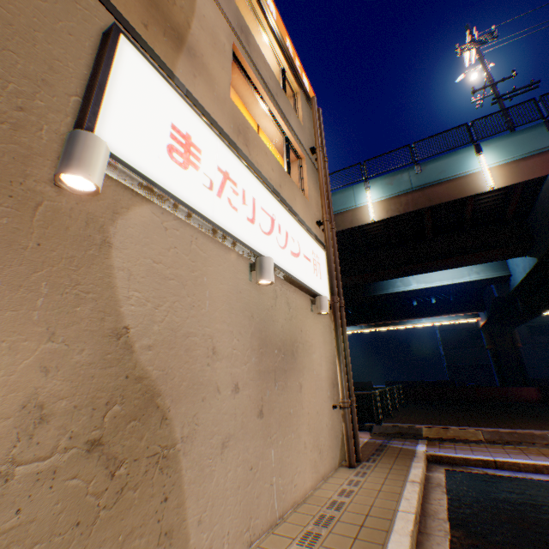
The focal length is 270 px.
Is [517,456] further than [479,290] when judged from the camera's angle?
No

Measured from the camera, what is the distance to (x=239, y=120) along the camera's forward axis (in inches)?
205

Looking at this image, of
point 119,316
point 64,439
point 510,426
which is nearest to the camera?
point 64,439

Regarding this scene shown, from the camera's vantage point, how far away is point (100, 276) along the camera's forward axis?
2.36 meters

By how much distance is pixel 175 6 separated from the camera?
13.4 feet

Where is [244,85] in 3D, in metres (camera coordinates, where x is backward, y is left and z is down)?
(-6.49, 0.70, -4.47)

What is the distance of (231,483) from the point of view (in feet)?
10.6

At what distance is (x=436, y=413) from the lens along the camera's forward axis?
12836 millimetres

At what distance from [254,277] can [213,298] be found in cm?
114

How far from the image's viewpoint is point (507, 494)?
5.04 m

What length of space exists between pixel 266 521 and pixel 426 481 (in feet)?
13.0

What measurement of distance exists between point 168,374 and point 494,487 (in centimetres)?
673

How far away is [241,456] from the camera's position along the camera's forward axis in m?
3.46

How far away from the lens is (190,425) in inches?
113

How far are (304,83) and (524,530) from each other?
12.6 m

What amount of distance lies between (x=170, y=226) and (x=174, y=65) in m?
2.43

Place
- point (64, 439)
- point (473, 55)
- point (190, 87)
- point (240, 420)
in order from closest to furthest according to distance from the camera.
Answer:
point (64, 439)
point (240, 420)
point (190, 87)
point (473, 55)

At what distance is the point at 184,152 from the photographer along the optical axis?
3.28 metres

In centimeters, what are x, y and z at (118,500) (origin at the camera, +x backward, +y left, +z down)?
(-214, 122, 177)

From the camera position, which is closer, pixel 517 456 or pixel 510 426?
pixel 517 456

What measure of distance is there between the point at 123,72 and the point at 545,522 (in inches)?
315

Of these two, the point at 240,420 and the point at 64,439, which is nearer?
the point at 64,439

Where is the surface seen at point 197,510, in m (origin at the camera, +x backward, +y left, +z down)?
(-2.75, 0.77, 2.37)
